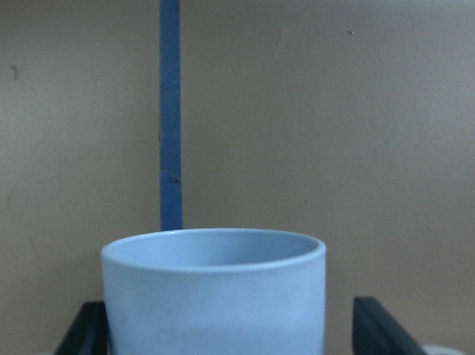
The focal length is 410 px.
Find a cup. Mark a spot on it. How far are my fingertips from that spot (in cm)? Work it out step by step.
Where the fingertips would meet: at (226, 309), depth ≈ 16.0 cm
Cup: at (201, 299), depth ≈ 12.4 cm
Forward = object depth − fingertip depth = 12.4 − 16.0 = -3.6 cm
Right of the fingertips ≈ -1.1 cm
Down from the fingertips ≈ -1.6 cm
Straight-line distance = √(forward² + right² + down²) = √((-3.6)² + (-1.1)² + (-1.6)²) = 4.1 cm
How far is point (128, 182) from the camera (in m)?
0.188
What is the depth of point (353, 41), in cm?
20.5
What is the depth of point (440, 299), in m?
0.192
